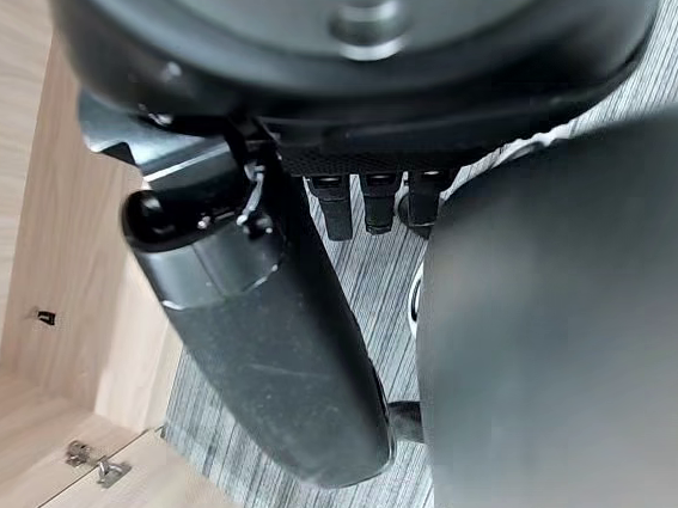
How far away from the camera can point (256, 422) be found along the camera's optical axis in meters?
0.085

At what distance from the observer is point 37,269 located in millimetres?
573

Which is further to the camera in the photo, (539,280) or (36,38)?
(36,38)

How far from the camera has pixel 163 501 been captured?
0.512 m

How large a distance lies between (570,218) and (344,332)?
0.174 feet

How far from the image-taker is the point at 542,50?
0.166 ft

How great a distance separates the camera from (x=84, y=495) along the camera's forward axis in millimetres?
454

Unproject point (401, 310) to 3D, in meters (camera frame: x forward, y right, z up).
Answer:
(0.536, 0.093, -0.084)

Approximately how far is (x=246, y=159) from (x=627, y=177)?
0.070m

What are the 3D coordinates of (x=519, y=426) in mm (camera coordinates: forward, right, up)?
(72, 37, -35)

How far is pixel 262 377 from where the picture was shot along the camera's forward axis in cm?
7.9

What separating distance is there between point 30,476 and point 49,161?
0.435 meters

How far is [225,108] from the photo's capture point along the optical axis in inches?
2.14

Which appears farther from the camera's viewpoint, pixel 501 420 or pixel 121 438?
pixel 121 438

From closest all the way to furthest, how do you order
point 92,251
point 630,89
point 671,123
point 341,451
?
point 671,123
point 341,451
point 630,89
point 92,251

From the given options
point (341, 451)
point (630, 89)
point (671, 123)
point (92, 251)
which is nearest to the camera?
point (671, 123)

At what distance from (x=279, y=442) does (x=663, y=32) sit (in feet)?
2.100

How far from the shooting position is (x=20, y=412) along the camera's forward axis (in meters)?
0.530

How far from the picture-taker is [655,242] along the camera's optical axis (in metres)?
0.061

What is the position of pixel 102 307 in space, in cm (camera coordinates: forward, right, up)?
(55.8, -36.9, -8.4)

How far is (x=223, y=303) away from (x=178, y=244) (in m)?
0.013

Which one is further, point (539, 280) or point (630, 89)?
point (630, 89)

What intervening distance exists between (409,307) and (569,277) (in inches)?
18.88
